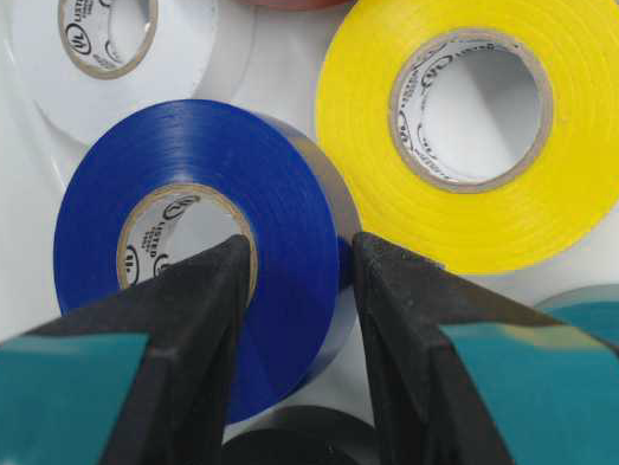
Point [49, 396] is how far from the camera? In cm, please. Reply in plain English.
The depth of point [49, 396] is 7.7 cm.

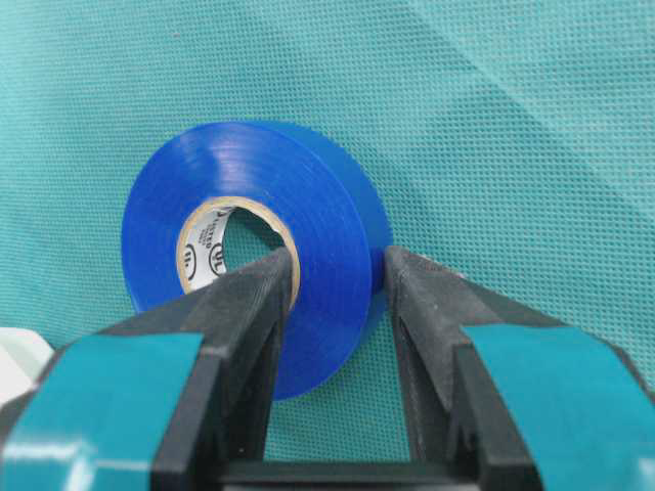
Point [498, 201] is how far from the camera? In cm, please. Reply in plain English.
The depth of point [498, 201] is 15.7 cm.

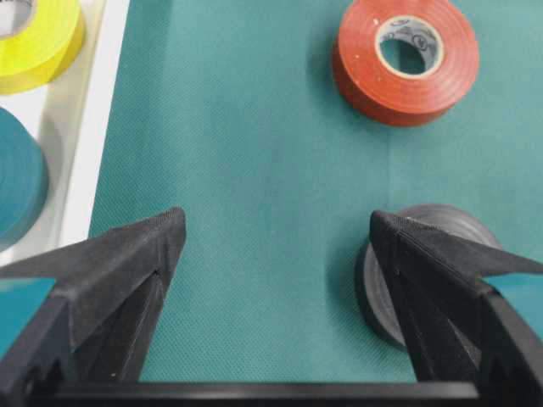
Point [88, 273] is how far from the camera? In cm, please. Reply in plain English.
The depth of point [88, 273] is 10.5 cm.

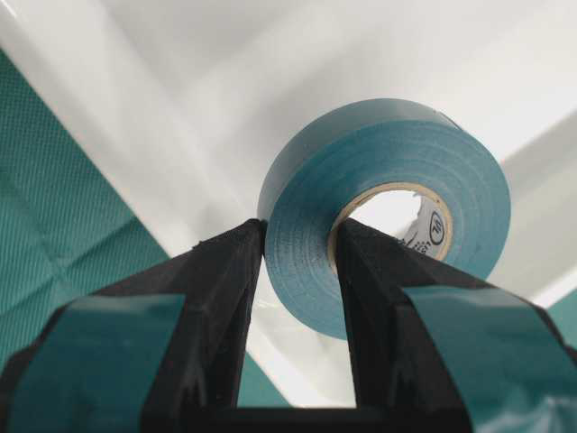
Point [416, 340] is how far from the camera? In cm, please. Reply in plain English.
The depth of point [416, 340] is 8.1 cm.

